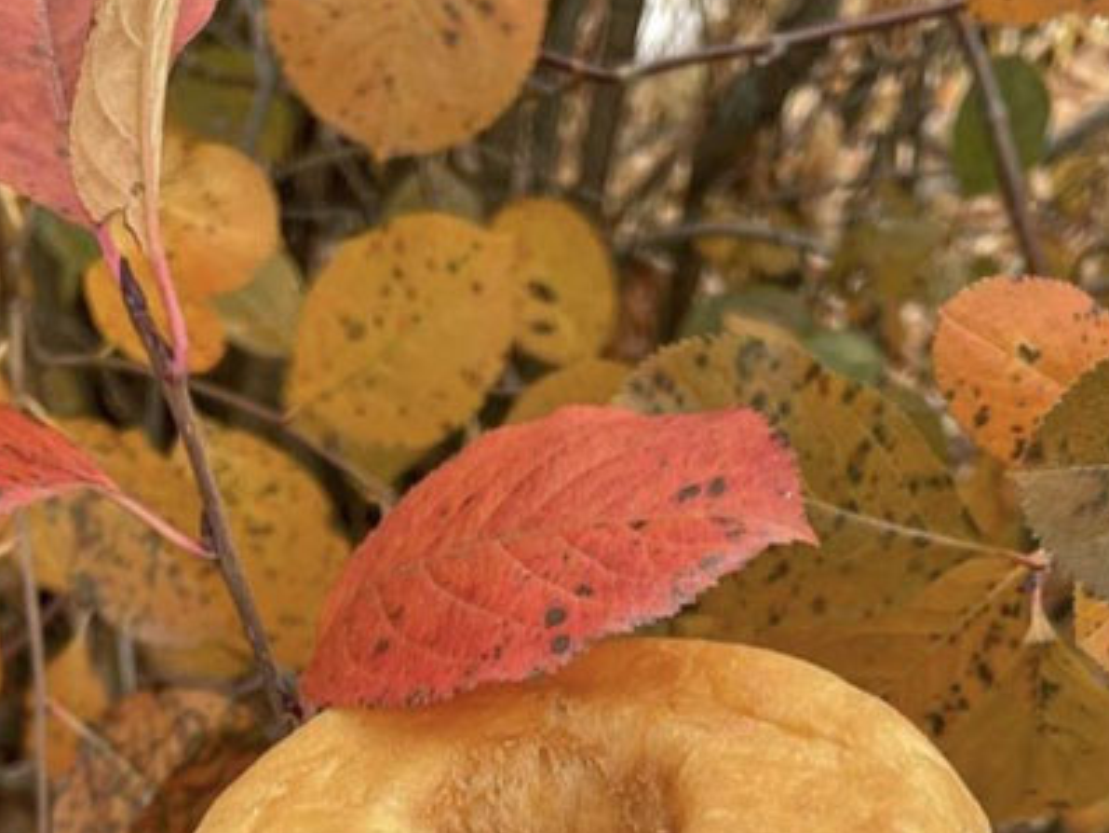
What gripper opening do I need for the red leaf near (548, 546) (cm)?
2.7 centimeters

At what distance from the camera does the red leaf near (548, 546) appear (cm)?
33.6 centimeters

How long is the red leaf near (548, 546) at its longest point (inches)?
2.4 inches

